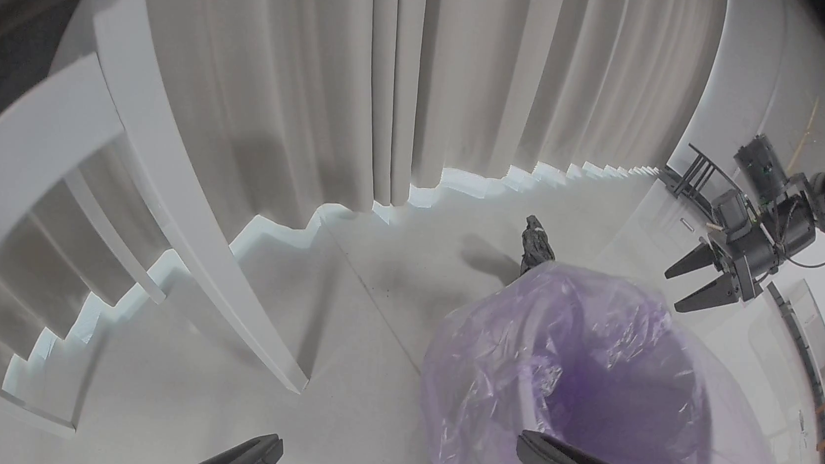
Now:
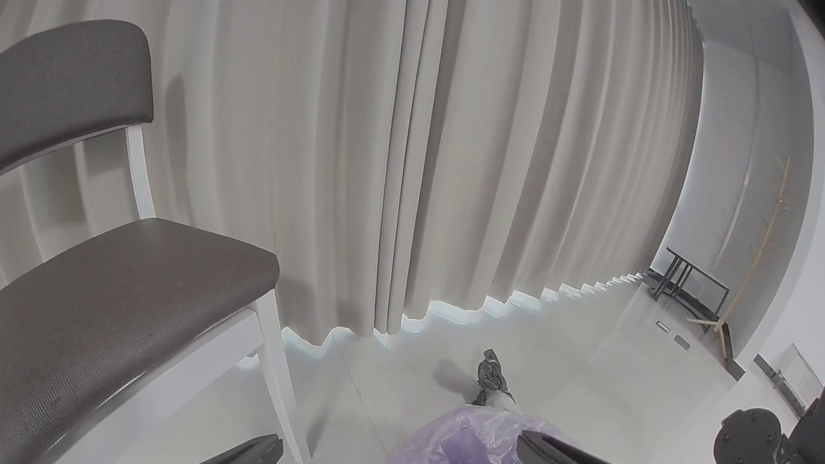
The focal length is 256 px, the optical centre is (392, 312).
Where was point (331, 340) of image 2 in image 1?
[318, 222]
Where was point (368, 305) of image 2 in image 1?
[363, 165]
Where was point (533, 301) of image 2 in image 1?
[558, 174]
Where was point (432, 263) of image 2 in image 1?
[446, 108]
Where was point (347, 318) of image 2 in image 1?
[336, 189]
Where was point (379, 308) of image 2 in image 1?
[378, 169]
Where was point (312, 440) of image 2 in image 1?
[308, 354]
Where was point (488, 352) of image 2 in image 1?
[531, 219]
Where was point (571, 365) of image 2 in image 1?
[610, 248]
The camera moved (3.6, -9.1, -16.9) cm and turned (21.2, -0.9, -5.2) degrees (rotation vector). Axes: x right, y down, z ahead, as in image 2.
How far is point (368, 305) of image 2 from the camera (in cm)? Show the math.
Match in image 1: (363, 165)
Lens distortion: too large to triangulate
Depth: about 70.9 cm
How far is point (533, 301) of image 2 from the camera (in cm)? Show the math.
Match in image 1: (558, 174)
Lens distortion: too large to triangulate
Depth: about 116.6 cm
